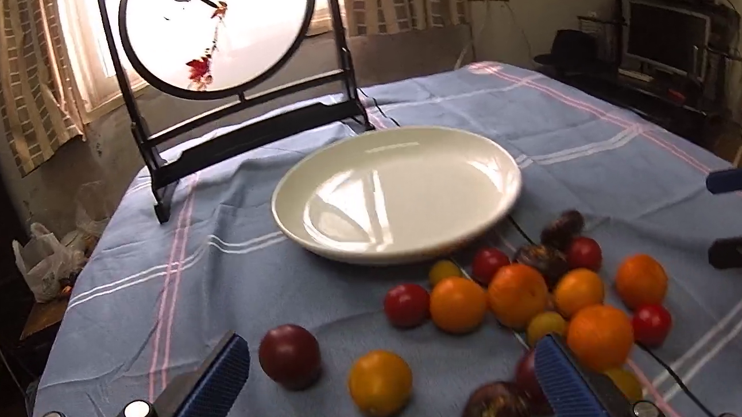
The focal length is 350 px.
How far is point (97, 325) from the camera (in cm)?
26.8
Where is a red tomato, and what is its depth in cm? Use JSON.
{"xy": [407, 300], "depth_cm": 23.6}
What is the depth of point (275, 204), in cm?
34.3
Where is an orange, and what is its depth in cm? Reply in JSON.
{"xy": [518, 292], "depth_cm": 21.6}
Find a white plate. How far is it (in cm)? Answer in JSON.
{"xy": [407, 194], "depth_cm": 37.5}
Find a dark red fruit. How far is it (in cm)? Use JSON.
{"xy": [289, 349], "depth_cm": 20.4}
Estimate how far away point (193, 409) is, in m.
0.071
